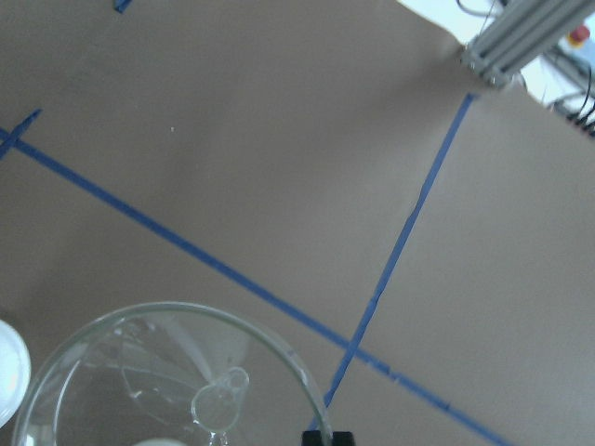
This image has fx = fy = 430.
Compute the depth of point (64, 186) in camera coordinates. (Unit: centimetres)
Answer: 42 centimetres.
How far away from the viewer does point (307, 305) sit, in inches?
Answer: 18 inches.
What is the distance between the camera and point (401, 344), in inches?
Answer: 18 inches.
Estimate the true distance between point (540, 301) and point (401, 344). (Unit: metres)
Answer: 0.18 metres.
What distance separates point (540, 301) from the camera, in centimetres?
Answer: 50 centimetres.
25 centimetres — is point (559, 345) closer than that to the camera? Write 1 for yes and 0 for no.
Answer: 0
